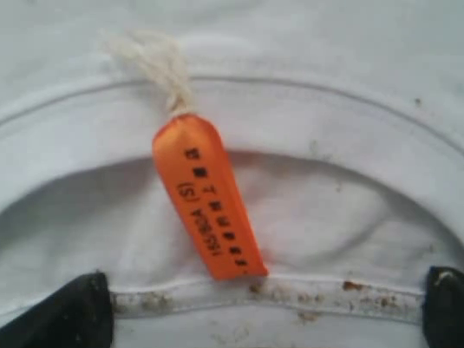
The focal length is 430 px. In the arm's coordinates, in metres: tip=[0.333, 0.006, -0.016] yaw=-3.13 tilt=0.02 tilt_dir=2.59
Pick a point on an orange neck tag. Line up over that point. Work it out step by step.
Orange neck tag: pixel (206, 200)
Where the gripper would land: (266, 295)
Offset right in the picture ≈ -0.015 m
Offset up in the picture ≈ 0.035 m
Picture right, in the arm's axes = (cos(yaw), sin(yaw)) = (cos(-3.13), sin(-3.13)) = (-1.000, -0.012)
Picture up, in the arm's axes = (-sin(yaw), cos(yaw)) = (0.012, -1.000)
Move = offset right · picture right + offset up · picture up = -0.015 · (-1.000, -0.012) + 0.035 · (0.012, -1.000) = (0.015, -0.035) m
New position = tip + move = (0.333, 0.006) + (0.015, -0.035) = (0.348, -0.029) m
Distance to move = √(0.015² + (-0.035)²) = 0.038 m
Lined up already (within 0.02 m)? 0.038 ≥ 0.02, so no
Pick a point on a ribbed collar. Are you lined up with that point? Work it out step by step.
Ribbed collar: pixel (271, 314)
Where the gripper would land: (266, 295)
Offset right in the picture ≈ 0.002 m
Offset up in the picture ≈ -0.008 m
Picture right, in the arm's axes = (cos(yaw), sin(yaw)) = (cos(-3.13), sin(-3.13)) = (-1.000, -0.012)
Picture up, in the arm's axes = (-sin(yaw), cos(yaw)) = (0.012, -1.000)
Move = offset right · picture right + offset up · picture up = 0.002 · (-1.000, -0.012) + (-0.008) · (0.012, -1.000) = (-0.002, 0.008) m
New position = tip + move = (0.333, 0.006) + (-0.002, 0.008) = (0.331, 0.014) m
Distance to move = √((-0.002)² + 0.008²) = 0.008 m
Lined up (within 0.02 m)? 0.008 < 0.02, so yes
